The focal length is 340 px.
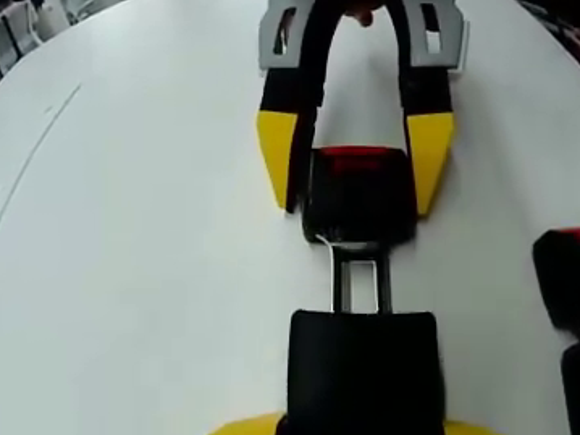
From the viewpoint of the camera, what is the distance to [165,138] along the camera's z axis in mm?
230

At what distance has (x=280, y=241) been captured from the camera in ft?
0.539

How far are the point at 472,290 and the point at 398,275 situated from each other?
0.114ft

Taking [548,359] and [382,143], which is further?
[382,143]

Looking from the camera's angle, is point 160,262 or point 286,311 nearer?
point 286,311

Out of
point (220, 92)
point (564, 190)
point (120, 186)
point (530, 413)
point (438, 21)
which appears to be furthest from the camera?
point (220, 92)

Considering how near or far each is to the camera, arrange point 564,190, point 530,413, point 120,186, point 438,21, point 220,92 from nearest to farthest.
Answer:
point 530,413 → point 438,21 → point 564,190 → point 120,186 → point 220,92

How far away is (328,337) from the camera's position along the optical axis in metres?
0.107

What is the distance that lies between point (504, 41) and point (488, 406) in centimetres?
33.2

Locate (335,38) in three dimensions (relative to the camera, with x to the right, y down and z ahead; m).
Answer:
(0.034, -0.164, 0.280)

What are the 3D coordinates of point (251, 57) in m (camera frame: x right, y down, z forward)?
(-0.039, -0.141, 0.278)

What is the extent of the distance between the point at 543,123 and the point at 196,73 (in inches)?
11.11

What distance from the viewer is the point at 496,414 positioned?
0.330 ft

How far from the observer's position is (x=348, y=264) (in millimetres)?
151

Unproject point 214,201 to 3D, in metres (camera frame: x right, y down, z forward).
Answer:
(-0.042, -0.009, 0.187)

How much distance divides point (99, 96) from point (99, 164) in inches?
4.96

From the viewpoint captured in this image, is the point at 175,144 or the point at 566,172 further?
the point at 175,144

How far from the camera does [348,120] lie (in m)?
0.208

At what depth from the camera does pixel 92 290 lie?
170 mm

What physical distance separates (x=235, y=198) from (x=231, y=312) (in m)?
0.064

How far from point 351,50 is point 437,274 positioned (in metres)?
0.206

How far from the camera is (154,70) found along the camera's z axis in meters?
0.306

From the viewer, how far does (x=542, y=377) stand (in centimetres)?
10.3
